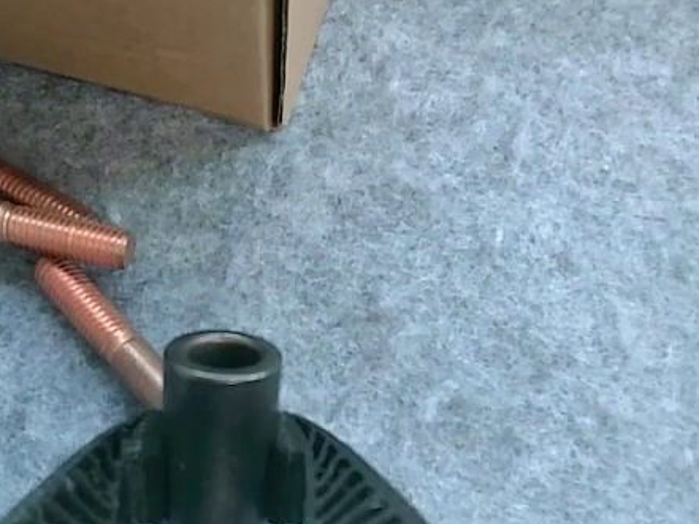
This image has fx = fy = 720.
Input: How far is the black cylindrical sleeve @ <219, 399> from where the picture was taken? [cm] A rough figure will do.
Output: ~11 cm
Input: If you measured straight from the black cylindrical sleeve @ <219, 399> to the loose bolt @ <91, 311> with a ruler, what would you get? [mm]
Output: ~58 mm
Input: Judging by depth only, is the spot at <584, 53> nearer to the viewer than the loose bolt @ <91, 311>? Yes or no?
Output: no
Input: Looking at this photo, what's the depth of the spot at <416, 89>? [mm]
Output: ~184 mm
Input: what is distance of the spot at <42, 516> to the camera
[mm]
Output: ~92 mm
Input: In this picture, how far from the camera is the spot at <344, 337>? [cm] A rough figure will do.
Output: ~16 cm
